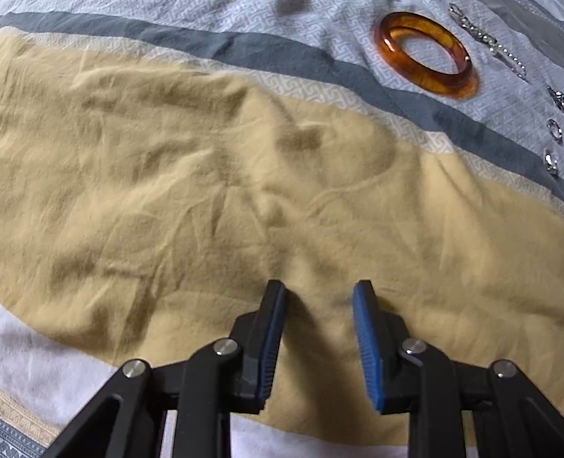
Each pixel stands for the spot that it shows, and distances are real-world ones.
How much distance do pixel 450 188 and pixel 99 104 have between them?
19.6 cm

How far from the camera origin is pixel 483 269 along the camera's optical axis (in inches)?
5.13

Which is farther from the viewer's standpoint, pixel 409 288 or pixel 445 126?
pixel 445 126

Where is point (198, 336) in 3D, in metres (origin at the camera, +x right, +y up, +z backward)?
(-0.035, -0.044, -0.117)

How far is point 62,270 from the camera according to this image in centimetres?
11.9

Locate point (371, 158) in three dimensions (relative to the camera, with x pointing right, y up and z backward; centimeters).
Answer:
(4.4, 3.5, -14.5)

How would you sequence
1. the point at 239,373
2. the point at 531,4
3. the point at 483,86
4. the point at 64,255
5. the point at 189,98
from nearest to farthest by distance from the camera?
1. the point at 239,373
2. the point at 64,255
3. the point at 189,98
4. the point at 483,86
5. the point at 531,4

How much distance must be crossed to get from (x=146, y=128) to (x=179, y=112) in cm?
1.9

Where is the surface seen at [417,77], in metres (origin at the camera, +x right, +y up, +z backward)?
(0.083, 0.095, -0.161)

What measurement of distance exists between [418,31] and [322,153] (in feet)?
0.470

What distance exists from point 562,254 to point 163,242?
24.2 cm

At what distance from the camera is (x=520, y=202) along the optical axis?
0.487ft

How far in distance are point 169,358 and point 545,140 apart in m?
0.289

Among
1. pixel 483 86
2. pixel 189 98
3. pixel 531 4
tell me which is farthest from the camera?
pixel 531 4

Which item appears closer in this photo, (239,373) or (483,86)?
(239,373)

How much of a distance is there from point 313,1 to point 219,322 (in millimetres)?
213

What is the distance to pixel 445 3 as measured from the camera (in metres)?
0.201

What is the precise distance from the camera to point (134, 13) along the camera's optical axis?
6.27 inches

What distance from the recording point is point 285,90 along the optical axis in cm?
15.1

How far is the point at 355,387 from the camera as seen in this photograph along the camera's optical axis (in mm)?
114

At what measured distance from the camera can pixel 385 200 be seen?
139mm

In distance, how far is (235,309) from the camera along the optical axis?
120 mm

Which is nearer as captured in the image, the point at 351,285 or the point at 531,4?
the point at 351,285
